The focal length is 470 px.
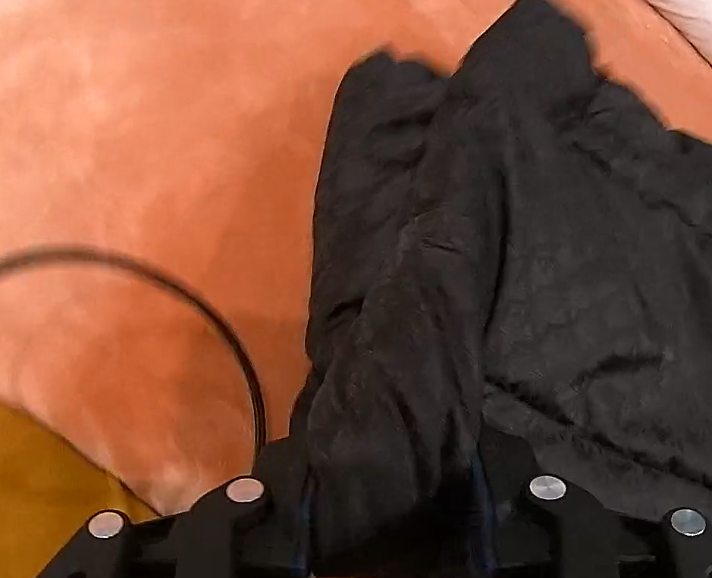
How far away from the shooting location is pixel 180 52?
0.250m

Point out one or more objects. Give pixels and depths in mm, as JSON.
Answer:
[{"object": "orange bed", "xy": [93, 95], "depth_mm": 218}]

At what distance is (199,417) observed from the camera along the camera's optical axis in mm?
177

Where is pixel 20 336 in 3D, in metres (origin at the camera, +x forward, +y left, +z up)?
(0.163, 0.144, -0.020)

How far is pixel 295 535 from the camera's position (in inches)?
2.77

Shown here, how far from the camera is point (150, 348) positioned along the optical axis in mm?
182

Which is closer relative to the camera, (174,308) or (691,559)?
(691,559)

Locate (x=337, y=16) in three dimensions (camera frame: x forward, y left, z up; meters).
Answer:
(0.313, 0.017, 0.205)

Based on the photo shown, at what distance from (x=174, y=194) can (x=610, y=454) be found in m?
0.231

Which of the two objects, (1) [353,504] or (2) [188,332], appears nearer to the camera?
(1) [353,504]

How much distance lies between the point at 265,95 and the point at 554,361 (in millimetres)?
212

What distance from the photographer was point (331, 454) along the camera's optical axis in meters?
0.091

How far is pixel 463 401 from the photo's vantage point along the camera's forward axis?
9.9cm

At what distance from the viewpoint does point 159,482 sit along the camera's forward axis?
0.161 m

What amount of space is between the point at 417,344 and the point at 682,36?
1.103m

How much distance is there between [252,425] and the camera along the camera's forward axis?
183mm

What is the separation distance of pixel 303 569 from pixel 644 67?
2.321 feet

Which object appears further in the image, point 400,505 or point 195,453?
point 195,453
